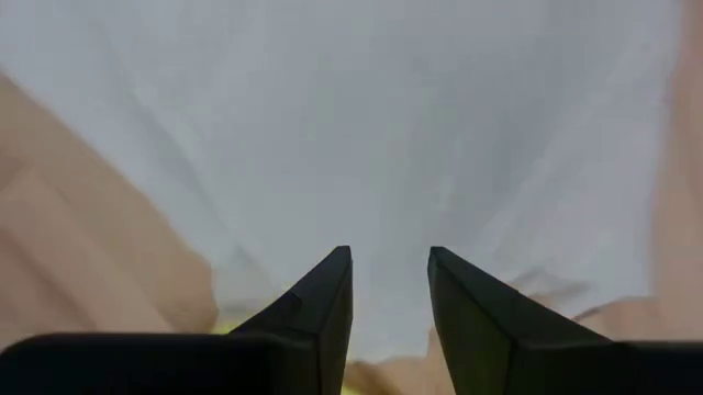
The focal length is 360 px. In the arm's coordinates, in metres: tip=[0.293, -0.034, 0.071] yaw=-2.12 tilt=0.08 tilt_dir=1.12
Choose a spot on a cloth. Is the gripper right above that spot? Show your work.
Cloth: pixel (391, 127)
Going straight down, the gripper lands at: (387, 179)
Offset right in the image ≈ 0.001 m
Offset up in the image ≈ 0.027 m
Image right, in the arm's axes = (cos(yaw), sin(yaw)) = (cos(-2.12), sin(-2.12)) = (-0.522, -0.853)
Image up, in the arm's axes = (-sin(yaw), cos(yaw)) = (0.853, -0.522)
Move = offset right × image right + offset up × image up = 0.001 × (-0.522, -0.853) + 0.027 × (0.853, -0.522) = (0.023, -0.015) m
Target = tip + move = (0.293, -0.034) + (0.023, -0.015) = (0.316, -0.049) m
Length of the move = √(0.023² + (-0.015)²) = 0.027 m
Lined up (within 0.02 m)? 0.027 ≥ 0.02, so no
